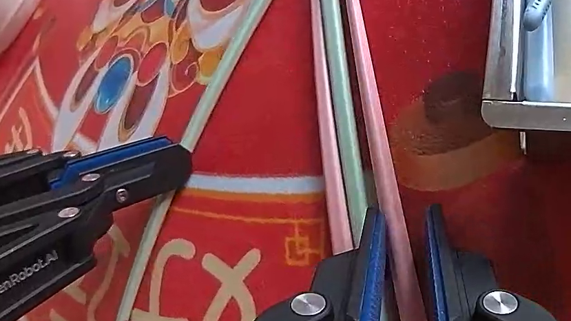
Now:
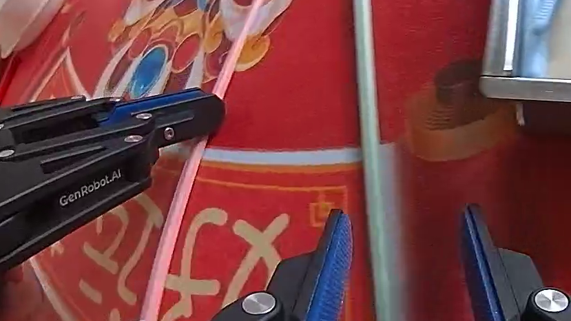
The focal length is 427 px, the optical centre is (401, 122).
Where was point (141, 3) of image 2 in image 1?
[109, 9]
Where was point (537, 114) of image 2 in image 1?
[543, 140]
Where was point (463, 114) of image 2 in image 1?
[456, 136]
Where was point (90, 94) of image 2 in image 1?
[57, 111]
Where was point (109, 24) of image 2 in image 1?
[78, 31]
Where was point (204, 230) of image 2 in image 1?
[172, 263]
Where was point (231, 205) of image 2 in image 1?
[200, 237]
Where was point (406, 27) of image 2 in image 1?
[388, 34]
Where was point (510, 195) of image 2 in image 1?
[511, 231]
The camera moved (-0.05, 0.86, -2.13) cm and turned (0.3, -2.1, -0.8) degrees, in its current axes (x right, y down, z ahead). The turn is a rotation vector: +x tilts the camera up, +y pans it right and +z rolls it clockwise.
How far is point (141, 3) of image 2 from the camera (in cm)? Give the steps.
In image 1: (109, 9)
Lens distortion: too large to triangulate
Estimated depth ≈ 29.0 cm
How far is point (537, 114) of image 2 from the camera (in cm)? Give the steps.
In image 1: (543, 140)
Lens distortion: small
Corrected for the turn = (543, 140) rotated by (-0.3, 2.1, 0.8) degrees = (560, 145)
Parallax in y = 145 − 114 = 31 px
Pixels from centre = 145 − 122 = 23 px
Depth = (focal length × move down − pixels from centre × move ahead) ÷ parallax = (427 × 0.86 − 23 × (-2.13)) ÷ 31 = (367.22 − (-48.99)) ÷ 31 = 416.21 ÷ 31 = 13.4 cm
